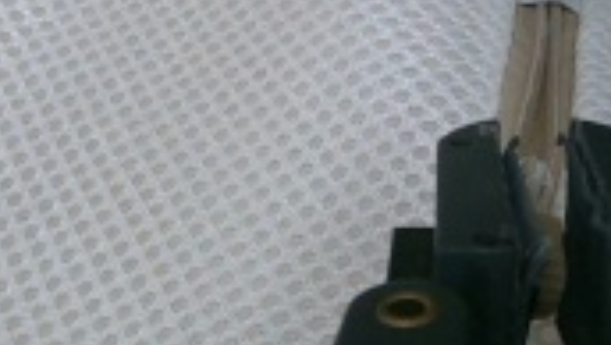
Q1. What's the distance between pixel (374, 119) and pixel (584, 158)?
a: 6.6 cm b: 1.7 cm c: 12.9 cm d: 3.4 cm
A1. a: 6.6 cm

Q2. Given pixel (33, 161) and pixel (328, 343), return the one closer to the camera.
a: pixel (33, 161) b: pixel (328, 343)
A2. b: pixel (328, 343)

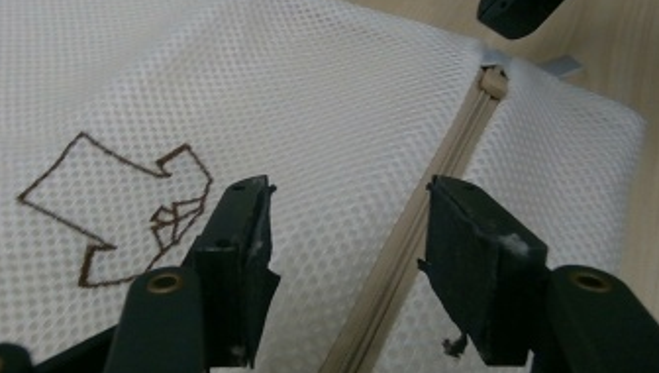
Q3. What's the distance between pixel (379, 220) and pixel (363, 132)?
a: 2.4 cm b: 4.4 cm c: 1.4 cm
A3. b: 4.4 cm

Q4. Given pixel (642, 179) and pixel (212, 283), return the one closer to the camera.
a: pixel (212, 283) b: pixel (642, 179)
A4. a: pixel (212, 283)

